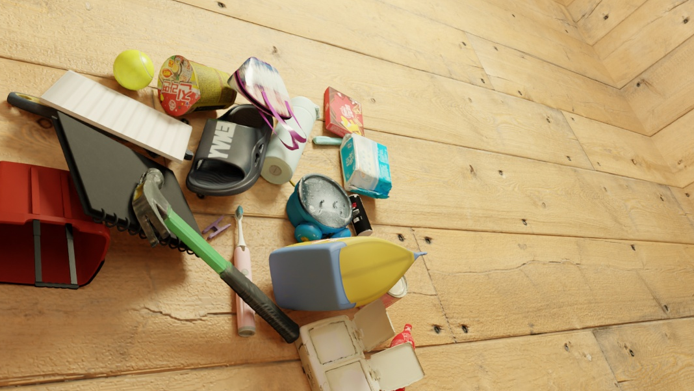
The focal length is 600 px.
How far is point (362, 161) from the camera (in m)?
1.170
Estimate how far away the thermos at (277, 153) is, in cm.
111.9
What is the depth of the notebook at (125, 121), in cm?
91.8
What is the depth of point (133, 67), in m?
0.954
